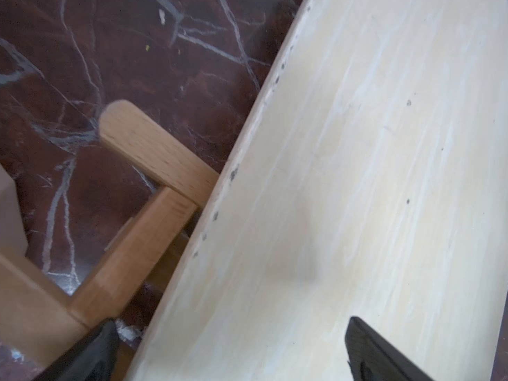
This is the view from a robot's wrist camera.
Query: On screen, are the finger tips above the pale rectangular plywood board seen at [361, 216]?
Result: No
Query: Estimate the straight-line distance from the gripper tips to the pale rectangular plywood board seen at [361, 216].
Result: Around 9.3 centimetres
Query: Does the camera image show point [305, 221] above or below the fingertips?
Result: Above
